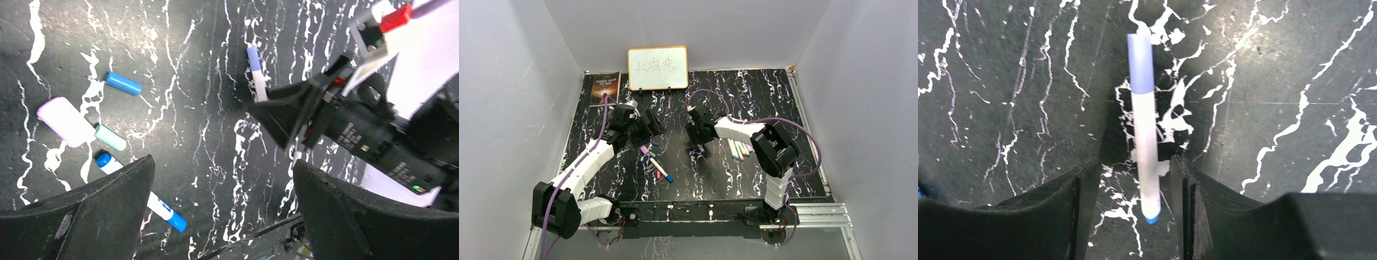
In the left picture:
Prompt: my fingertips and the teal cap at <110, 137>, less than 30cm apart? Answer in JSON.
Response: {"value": true}

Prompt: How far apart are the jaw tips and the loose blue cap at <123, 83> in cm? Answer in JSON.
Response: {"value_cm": 13.0}

